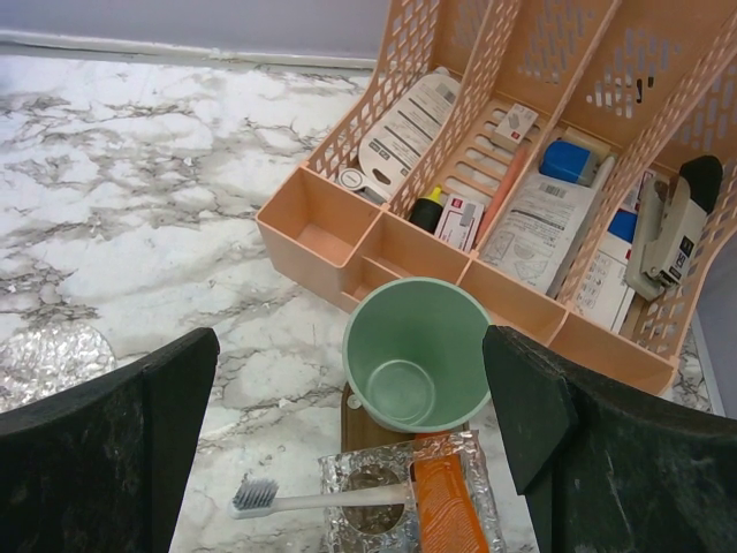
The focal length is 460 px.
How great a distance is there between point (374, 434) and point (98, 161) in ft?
1.335

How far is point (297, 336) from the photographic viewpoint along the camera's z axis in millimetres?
408

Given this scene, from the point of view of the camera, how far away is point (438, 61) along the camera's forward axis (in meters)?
0.526

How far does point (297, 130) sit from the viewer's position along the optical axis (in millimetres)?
509

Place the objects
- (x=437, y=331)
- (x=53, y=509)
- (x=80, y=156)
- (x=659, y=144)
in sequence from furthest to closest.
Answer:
(x=80, y=156)
(x=659, y=144)
(x=437, y=331)
(x=53, y=509)

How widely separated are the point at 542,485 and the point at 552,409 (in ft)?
0.067

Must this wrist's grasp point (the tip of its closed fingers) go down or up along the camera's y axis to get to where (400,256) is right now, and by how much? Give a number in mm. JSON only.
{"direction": "up", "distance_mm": 38}

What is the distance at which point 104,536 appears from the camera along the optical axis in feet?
0.275

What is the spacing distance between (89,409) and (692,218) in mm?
460

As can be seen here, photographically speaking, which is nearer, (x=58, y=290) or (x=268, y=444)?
(x=268, y=444)

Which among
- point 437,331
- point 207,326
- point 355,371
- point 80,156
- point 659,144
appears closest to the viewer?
point 355,371

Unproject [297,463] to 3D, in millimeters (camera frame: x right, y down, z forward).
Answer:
(-59, 149, 363)

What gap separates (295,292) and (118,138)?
27.6 cm

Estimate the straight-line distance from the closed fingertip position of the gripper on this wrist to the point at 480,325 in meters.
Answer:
0.133

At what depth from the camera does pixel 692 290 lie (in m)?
0.348

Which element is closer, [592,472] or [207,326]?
[592,472]

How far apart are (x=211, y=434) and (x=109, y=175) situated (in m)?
0.297

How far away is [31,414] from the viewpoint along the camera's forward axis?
79mm

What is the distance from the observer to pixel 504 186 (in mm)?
468

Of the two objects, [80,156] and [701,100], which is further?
[80,156]

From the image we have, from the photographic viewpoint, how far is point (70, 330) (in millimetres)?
402

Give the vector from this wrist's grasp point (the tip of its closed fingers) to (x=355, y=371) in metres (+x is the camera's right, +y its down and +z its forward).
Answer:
(-0.003, 0.038, 0.124)

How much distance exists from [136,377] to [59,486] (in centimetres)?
2.9

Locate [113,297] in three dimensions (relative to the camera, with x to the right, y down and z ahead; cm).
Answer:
(-23.8, 1.8, 41.7)

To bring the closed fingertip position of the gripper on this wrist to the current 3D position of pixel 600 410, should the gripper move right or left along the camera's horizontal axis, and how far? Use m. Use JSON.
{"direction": "right", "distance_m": 0.047}

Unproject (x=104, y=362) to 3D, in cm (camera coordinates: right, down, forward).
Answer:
(-23.2, 7.3, 39.1)

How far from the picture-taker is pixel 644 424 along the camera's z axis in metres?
0.067
